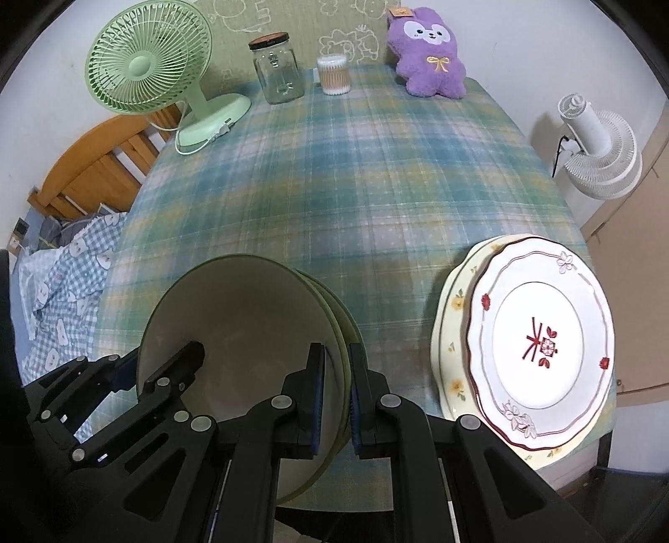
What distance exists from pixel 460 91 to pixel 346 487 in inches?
23.57

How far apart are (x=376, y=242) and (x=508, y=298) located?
0.137m

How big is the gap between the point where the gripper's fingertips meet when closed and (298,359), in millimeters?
29

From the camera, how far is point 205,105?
368 mm

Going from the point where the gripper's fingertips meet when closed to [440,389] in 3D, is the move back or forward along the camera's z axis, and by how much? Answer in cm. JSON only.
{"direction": "forward", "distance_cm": 3.0}

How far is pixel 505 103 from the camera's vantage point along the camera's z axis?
0.438m

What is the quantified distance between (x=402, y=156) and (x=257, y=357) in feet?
0.951

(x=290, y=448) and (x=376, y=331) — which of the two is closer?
(x=290, y=448)

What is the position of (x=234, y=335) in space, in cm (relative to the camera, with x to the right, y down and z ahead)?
(-6.4, 3.2, 15.8)

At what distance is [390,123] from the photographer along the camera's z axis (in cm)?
32.5

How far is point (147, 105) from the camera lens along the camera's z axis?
251 millimetres

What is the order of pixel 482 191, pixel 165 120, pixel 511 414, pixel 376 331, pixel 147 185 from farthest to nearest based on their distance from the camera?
pixel 165 120 → pixel 147 185 → pixel 482 191 → pixel 376 331 → pixel 511 414

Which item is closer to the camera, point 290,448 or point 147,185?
point 290,448

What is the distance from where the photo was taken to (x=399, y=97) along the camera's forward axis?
35.5 cm

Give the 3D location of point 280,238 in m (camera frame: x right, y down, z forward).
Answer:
(-0.055, -0.051, 0.268)

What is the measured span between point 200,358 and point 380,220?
0.691 ft

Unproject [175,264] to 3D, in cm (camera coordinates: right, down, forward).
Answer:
(-19.6, -2.8, 27.8)

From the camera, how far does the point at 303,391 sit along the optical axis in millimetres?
84

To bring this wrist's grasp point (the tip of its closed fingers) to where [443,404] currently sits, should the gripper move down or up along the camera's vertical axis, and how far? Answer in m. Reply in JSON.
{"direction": "down", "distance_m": 0.046}

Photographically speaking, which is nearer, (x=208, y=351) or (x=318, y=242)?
(x=208, y=351)

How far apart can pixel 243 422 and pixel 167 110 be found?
698mm

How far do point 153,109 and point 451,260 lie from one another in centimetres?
49.7

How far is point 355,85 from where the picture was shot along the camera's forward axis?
1.276ft

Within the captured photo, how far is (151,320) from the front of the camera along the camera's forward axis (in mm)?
125

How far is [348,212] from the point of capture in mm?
269

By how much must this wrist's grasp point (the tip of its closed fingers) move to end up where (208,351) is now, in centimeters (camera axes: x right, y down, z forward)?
(-8.3, 0.7, 2.3)

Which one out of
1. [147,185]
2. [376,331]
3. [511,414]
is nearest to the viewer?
[511,414]
